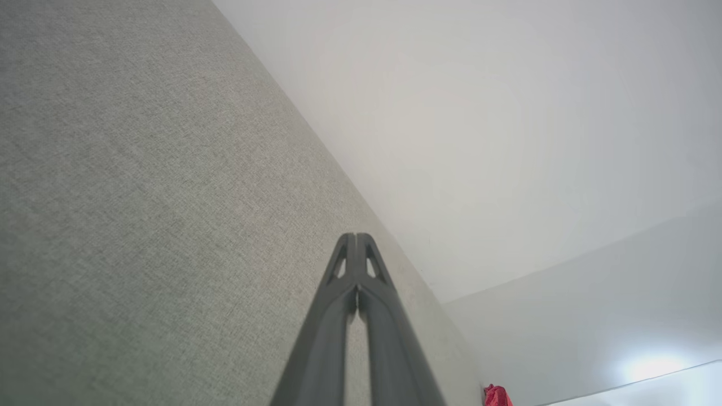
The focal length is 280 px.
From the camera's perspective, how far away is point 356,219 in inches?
15.46

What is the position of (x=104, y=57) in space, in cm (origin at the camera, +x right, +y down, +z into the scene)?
(-18.2, -9.9, 19.0)

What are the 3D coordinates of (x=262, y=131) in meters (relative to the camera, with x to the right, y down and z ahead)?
(-0.106, -0.070, 0.306)

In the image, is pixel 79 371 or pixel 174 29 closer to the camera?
pixel 79 371

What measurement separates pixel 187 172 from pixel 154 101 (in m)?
0.062

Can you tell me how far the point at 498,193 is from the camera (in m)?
0.639

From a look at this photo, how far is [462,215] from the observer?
682mm

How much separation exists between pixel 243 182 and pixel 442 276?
69.9cm

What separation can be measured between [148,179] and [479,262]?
0.768 m

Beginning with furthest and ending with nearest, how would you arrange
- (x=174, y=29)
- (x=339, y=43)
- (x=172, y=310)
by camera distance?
(x=339, y=43) → (x=174, y=29) → (x=172, y=310)

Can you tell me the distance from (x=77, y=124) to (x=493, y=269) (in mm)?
846

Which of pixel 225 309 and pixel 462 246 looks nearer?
pixel 225 309

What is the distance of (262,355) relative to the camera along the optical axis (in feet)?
0.618

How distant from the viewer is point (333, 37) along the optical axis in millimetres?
517

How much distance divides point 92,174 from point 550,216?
0.785 metres

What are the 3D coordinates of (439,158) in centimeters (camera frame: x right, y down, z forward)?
(18.0, -8.1, 61.8)

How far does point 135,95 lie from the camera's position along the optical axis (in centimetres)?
19.7

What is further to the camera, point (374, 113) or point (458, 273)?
point (458, 273)

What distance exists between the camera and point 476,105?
545 millimetres

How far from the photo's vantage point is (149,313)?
0.149 metres

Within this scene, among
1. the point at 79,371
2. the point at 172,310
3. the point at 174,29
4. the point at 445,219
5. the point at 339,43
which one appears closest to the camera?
the point at 79,371

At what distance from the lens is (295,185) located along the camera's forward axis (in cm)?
30.7

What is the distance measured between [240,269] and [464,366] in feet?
1.581
